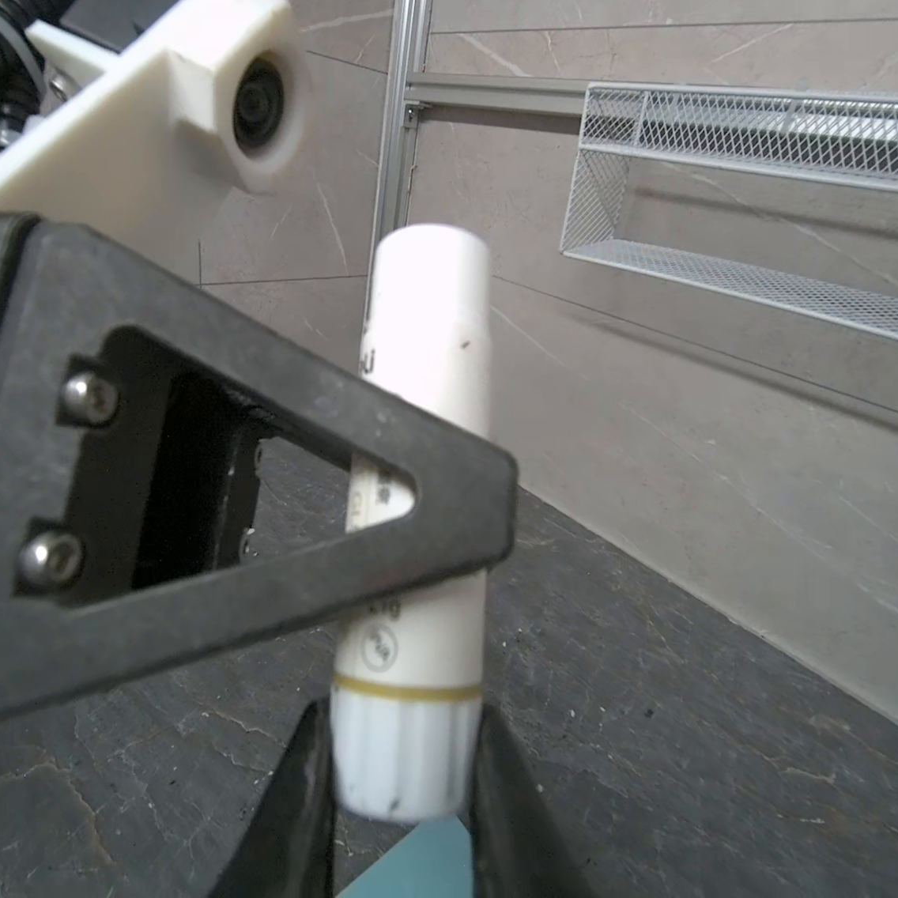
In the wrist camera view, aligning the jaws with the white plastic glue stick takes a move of 0.1 cm to the right and 1.8 cm up.
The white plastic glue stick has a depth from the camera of 7.9 cm.
